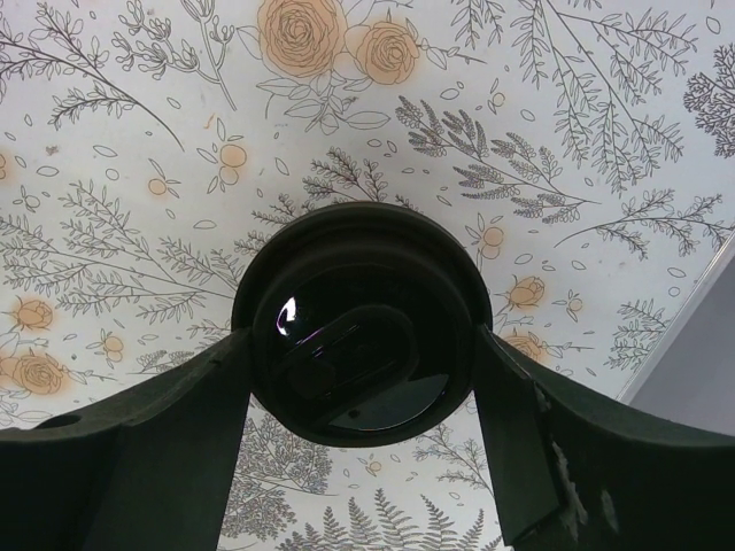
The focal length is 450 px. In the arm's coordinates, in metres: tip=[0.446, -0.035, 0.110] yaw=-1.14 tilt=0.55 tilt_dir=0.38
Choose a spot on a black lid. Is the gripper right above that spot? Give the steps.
Black lid: at (349, 310)
Spot straight below the gripper: (363, 338)
Error right in the image: about -0.004 m
Error up in the image: about 0.015 m
Image right, in the arm's axes = (cos(yaw), sin(yaw)) = (cos(-1.14), sin(-1.14)) = (0.418, -0.909)
Image up, in the arm's axes = (-sin(yaw), cos(yaw)) = (0.909, 0.418)
Move = error right * image right + error up * image up = -0.004 * (0.418, -0.909) + 0.015 * (0.909, 0.418) = (0.012, 0.010) m
Target = tip + move = (0.446, -0.035) + (0.012, 0.010) = (0.458, -0.025) m
Distance to move = sqrt(0.012^2 + 0.010^2) = 0.016 m
Lined up (within 0.02 m)? 0.016 < 0.02, so yes
